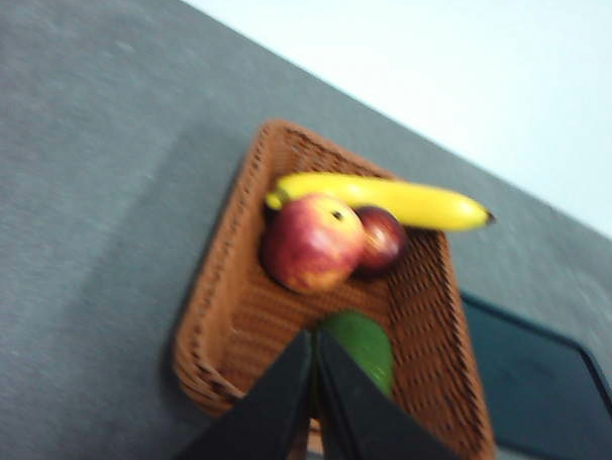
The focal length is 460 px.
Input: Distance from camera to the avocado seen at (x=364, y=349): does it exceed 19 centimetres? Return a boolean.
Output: true
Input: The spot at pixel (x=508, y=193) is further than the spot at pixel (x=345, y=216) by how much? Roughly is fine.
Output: Close to 44 centimetres.
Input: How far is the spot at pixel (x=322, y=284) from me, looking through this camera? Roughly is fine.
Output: Roughly 33 centimetres.
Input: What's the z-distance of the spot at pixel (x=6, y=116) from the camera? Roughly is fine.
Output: Roughly 34 centimetres.
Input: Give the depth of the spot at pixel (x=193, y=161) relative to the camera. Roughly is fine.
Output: Close to 41 centimetres.
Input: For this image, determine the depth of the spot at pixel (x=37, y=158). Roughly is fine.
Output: 33 centimetres.
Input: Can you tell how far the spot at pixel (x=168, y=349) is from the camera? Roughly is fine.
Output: Looks like 28 centimetres.
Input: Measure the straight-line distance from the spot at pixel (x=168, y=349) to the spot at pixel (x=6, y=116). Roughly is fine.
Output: Roughly 21 centimetres.
